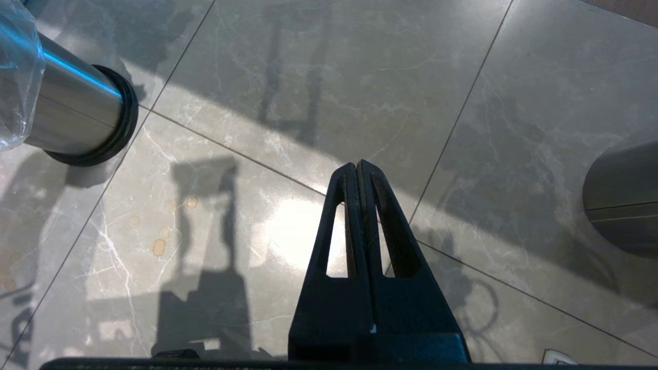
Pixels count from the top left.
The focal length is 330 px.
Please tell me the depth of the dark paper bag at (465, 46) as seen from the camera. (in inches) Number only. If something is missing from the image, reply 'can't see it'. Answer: can't see it
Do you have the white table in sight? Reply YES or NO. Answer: NO.
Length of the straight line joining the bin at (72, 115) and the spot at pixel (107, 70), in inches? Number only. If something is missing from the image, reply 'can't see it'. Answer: 7.0
